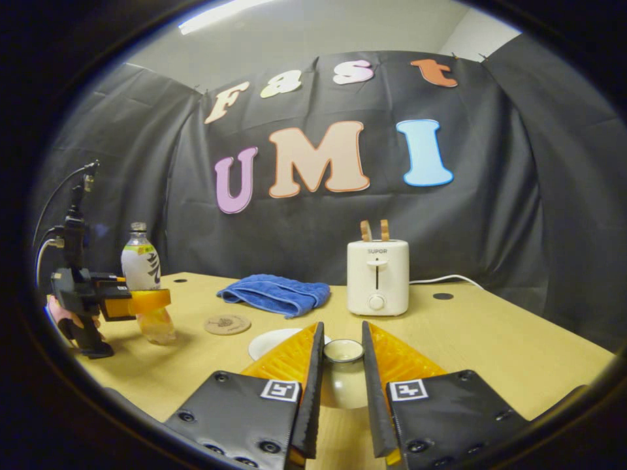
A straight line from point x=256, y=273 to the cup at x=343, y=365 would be 82.6 centimeters long.
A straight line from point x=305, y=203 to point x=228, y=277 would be 53.9 centimeters long.
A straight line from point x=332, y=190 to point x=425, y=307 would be 53.8 centimeters long.
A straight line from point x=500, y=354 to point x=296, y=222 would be 76.1 centimeters long.
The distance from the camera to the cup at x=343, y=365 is 10.2 centimeters.
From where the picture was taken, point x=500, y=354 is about 15.6 centimeters away.
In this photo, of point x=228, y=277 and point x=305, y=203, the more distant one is point x=228, y=277.
